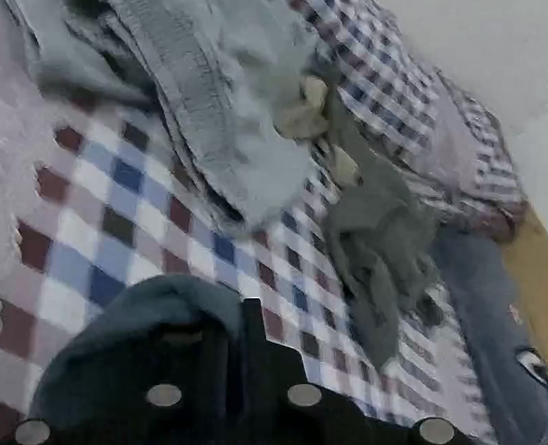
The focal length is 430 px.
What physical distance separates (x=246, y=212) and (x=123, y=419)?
10.41 inches

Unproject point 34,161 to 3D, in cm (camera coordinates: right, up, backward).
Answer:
(-12.8, 3.2, -20.1)

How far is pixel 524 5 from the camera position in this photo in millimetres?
1129

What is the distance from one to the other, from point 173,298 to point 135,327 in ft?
0.044

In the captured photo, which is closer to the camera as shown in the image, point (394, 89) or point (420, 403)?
point (420, 403)

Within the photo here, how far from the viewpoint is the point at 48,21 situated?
234 mm

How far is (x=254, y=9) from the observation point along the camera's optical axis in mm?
396

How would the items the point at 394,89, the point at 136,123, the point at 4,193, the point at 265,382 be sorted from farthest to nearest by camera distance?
1. the point at 394,89
2. the point at 136,123
3. the point at 4,193
4. the point at 265,382

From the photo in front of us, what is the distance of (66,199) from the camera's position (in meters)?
0.207

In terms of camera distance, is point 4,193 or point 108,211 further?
point 108,211

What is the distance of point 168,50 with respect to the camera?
0.294 m

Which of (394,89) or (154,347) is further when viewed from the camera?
(394,89)

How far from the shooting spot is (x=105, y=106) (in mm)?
279

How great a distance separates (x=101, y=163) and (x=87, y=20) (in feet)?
0.399

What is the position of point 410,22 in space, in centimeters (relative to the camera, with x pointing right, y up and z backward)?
(43.7, 60.9, -116.9)

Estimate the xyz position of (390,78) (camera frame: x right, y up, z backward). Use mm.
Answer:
(232, 275, -772)

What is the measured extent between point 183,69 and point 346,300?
27.2cm

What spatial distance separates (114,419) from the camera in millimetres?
70

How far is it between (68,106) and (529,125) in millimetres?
1792

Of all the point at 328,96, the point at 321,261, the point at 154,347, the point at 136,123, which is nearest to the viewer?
the point at 154,347

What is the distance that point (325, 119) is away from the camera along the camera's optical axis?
0.540 m

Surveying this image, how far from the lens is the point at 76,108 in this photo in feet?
0.831

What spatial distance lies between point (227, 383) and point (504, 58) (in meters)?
1.582
